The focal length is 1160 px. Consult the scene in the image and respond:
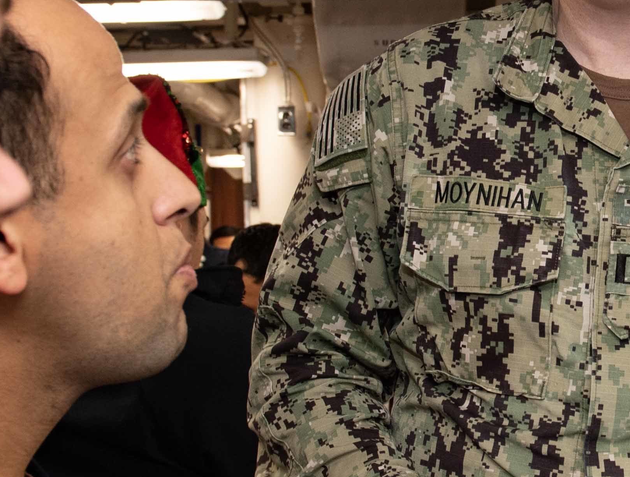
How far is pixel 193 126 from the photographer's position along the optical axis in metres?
14.1

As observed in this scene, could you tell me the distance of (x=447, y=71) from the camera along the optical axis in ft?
5.73

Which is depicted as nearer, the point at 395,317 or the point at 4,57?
the point at 4,57

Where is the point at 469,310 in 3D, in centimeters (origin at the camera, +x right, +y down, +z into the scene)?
(22, 10, 162)

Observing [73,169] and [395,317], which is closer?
[73,169]

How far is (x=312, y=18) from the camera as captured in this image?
28.0ft

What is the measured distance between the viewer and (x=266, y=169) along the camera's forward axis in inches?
354

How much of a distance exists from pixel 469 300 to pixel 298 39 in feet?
22.9

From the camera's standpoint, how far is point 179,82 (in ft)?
32.2

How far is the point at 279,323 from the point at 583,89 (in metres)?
0.56

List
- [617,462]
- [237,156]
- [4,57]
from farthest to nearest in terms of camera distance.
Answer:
[237,156] > [617,462] > [4,57]

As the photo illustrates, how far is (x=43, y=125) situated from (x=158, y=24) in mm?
6796

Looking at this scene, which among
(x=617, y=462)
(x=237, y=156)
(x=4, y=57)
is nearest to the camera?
(x=4, y=57)

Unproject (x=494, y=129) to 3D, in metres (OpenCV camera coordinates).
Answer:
(0.26, -0.16, 1.70)

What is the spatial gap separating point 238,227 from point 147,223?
1686cm

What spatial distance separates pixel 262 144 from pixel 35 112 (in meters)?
7.78

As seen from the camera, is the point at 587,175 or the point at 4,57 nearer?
the point at 4,57

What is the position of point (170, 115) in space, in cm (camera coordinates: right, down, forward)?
(-27, -23, 217)

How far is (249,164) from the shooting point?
9098 millimetres

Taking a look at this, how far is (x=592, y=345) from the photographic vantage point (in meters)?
1.59

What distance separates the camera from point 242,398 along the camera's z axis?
2.51 meters

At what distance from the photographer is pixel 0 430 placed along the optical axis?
1223 millimetres

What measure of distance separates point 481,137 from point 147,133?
0.69 metres
